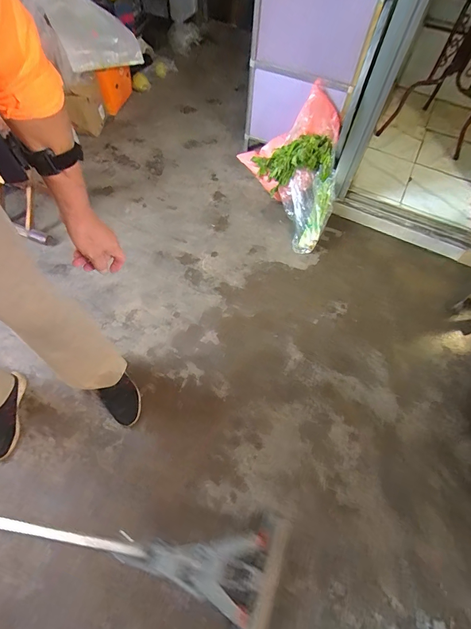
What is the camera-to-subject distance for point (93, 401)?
3.385 feet

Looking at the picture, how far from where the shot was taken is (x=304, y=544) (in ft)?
2.894

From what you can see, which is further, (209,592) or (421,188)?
(421,188)

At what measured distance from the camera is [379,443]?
1.019 meters

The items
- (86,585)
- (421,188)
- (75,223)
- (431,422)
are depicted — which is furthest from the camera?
(421,188)

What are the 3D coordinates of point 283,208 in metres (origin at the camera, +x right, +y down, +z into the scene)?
(0.204, -0.449, 1.426)

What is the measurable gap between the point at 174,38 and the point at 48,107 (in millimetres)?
2142

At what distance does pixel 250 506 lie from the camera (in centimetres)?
91.4

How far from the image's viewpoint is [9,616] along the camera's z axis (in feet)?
2.538

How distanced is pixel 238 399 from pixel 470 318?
0.927 metres

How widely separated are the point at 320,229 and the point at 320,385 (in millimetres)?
598

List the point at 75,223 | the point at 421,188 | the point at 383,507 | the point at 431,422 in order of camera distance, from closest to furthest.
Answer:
the point at 75,223
the point at 383,507
the point at 431,422
the point at 421,188

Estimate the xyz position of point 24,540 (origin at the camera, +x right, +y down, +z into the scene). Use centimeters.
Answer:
(-53.2, 57.1, 84.6)

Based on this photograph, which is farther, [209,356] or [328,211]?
[328,211]

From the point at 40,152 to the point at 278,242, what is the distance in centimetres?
104.3

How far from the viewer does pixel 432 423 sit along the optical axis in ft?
3.462

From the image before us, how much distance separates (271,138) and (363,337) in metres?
0.918

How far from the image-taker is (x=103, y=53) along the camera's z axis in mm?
1403

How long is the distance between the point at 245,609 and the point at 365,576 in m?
0.332

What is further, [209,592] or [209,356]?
[209,356]

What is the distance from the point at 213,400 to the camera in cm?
103.7

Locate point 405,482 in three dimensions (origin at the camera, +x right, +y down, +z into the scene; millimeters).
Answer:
(497, 492, 982)

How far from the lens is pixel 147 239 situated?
1.330 meters
